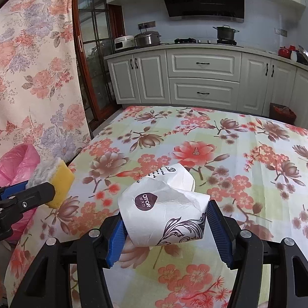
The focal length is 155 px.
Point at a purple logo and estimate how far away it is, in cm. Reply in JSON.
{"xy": [145, 201], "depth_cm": 10.0}
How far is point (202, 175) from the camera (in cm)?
23.9
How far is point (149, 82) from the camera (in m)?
1.552
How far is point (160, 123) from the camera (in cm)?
36.3
